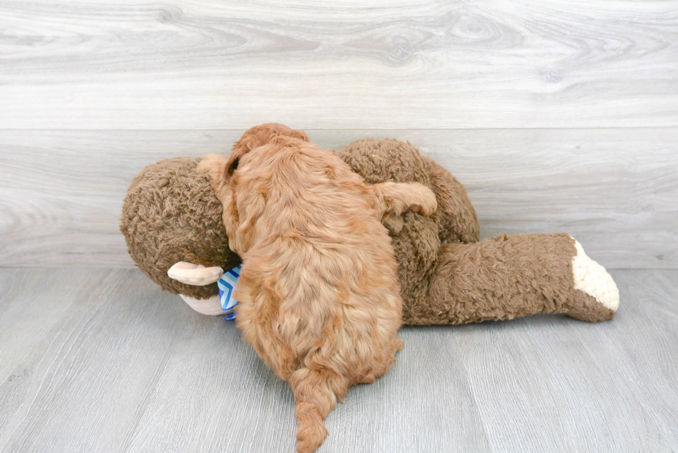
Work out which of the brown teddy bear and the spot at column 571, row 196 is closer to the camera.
the brown teddy bear
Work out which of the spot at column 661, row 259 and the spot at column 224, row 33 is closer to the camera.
the spot at column 224, row 33
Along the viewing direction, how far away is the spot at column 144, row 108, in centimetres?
roughly 73.6 cm
